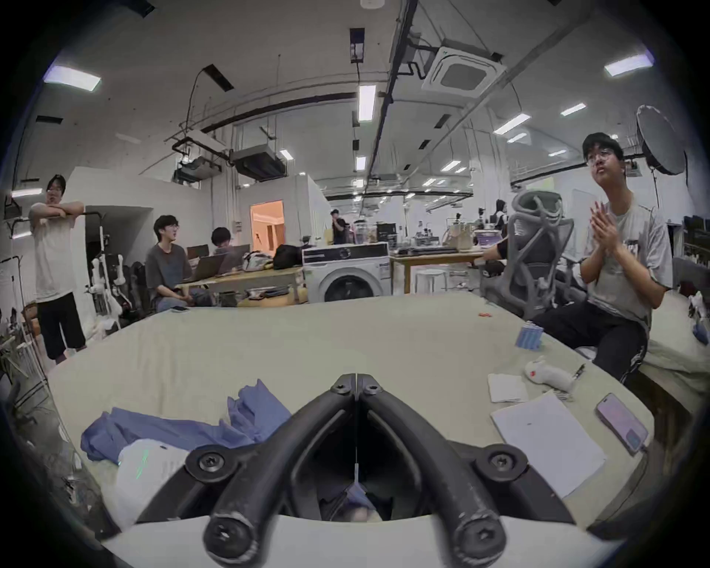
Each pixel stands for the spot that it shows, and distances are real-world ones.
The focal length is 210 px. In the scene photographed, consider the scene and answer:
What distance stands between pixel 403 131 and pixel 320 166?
358.4 cm

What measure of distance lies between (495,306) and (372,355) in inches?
24.70

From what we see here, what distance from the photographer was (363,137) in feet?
22.03

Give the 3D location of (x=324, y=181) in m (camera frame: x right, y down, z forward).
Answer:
(-1.237, -4.201, 7.903)

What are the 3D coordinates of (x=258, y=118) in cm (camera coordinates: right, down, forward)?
(-295.1, -508.9, 466.2)

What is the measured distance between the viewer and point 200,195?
4752 millimetres

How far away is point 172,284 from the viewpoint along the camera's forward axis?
140.6 centimetres

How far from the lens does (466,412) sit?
11.68 inches

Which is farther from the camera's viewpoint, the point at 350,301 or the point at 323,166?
the point at 323,166

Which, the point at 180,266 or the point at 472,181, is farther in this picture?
the point at 472,181

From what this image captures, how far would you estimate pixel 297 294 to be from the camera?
61.69 inches

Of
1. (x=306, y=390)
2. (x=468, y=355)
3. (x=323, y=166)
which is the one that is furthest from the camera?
(x=323, y=166)

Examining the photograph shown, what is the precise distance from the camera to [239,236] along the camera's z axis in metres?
5.77

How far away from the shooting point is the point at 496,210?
3367 millimetres

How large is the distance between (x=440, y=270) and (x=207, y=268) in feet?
7.92

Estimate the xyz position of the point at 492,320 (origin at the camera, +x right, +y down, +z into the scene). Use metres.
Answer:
(0.504, 0.131, 0.664)

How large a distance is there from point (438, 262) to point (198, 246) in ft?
18.96

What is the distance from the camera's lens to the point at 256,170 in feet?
15.86

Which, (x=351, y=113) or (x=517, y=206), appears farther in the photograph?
(x=351, y=113)

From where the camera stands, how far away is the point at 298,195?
5870 mm

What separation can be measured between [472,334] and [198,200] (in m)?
6.91

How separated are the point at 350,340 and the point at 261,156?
5514 mm

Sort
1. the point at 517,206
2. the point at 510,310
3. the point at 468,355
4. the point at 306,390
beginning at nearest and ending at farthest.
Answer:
the point at 306,390 < the point at 468,355 < the point at 517,206 < the point at 510,310
